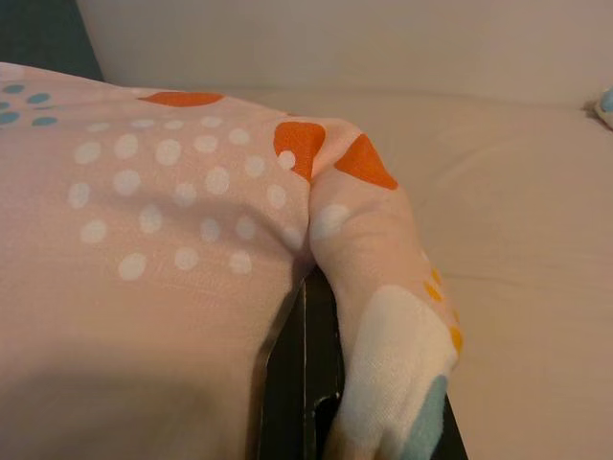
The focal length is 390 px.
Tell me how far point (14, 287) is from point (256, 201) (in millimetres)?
52

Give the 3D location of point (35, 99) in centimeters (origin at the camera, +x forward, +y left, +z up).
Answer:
(11.2, 8.0, 3.7)

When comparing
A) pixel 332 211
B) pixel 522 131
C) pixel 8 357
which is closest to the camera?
pixel 8 357

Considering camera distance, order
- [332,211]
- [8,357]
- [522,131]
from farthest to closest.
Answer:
[522,131] → [332,211] → [8,357]

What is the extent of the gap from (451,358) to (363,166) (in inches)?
2.30

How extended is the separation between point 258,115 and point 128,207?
4.9 cm

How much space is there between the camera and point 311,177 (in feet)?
0.349

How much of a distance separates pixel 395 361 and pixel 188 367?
0.130 feet

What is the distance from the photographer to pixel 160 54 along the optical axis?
2.921 feet

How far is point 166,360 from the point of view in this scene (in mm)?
74

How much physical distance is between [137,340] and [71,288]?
17 millimetres

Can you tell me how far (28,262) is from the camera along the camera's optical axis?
75 mm

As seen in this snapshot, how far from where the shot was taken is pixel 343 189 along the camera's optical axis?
3.91 inches

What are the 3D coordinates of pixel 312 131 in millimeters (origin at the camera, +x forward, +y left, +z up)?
(112, -1, 27)

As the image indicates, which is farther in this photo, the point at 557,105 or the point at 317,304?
the point at 557,105

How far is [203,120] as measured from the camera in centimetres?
10.6

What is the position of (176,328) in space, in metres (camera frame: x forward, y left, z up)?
(0.078, 0.027, -0.021)

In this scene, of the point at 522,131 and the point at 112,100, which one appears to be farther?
the point at 522,131

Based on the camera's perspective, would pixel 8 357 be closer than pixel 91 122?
Yes

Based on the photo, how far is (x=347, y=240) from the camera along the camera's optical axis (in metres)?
0.086

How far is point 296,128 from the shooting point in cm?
11.2

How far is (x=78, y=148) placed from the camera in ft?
0.293
